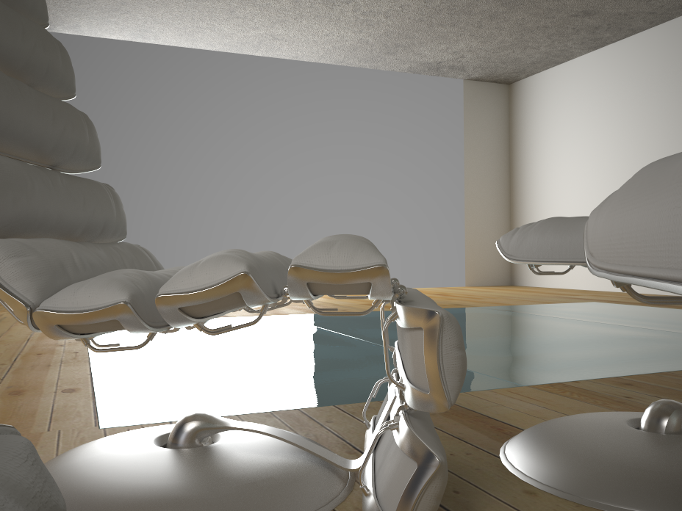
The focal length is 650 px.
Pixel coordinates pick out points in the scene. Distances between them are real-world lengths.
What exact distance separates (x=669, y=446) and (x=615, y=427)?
0.36 feet

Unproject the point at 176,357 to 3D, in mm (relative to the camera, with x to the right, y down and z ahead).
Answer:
(-600, 371, 2392)

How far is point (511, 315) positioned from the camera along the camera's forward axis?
3956 mm

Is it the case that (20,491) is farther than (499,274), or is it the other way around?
(499,274)

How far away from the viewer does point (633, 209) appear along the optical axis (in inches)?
16.0

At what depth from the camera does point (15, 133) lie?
1035mm

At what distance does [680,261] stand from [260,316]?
665 mm

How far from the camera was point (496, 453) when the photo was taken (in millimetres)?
1207

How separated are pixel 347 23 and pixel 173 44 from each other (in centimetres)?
178

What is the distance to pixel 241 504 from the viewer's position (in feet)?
2.91

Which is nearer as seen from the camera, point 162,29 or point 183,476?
point 183,476

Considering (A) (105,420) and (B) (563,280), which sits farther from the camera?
(B) (563,280)

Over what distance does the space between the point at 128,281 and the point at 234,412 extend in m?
0.75

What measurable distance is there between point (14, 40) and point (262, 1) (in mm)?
4511

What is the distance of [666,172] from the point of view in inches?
14.5

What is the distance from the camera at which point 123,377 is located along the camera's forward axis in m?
1.99

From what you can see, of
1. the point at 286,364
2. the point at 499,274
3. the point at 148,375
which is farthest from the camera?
the point at 499,274

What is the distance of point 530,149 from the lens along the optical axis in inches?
296

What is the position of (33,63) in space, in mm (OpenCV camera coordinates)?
(-559, -350, 1182)

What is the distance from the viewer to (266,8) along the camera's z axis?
17.8ft

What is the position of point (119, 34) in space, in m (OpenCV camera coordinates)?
(-2.07, -2.06, 6.06)

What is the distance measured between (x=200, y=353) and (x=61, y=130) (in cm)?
145

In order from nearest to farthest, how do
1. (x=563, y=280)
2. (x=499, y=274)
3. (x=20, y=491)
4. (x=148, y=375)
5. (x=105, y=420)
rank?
1. (x=20, y=491)
2. (x=105, y=420)
3. (x=148, y=375)
4. (x=563, y=280)
5. (x=499, y=274)
